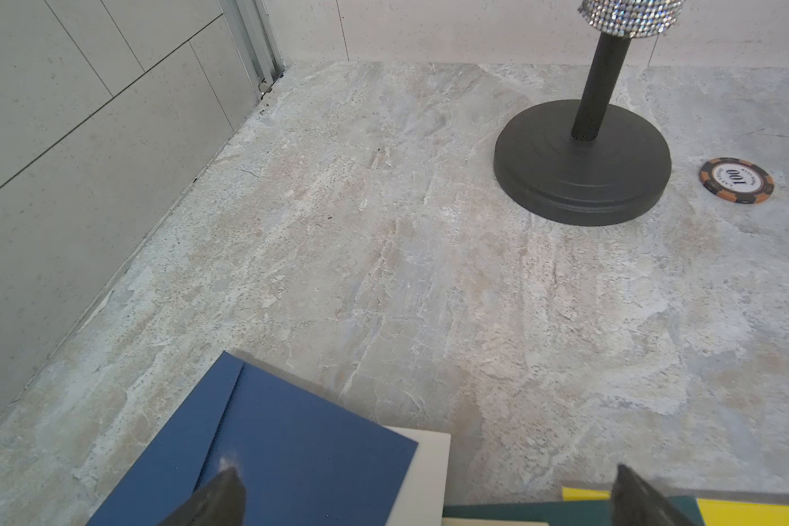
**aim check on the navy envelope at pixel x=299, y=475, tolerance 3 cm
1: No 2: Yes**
1

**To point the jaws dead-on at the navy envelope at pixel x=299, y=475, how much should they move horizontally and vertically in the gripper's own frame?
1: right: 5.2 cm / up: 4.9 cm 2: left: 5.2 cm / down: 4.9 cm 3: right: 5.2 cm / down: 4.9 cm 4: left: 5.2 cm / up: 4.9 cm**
2

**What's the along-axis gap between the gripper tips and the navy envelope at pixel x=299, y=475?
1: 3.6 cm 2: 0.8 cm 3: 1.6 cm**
1

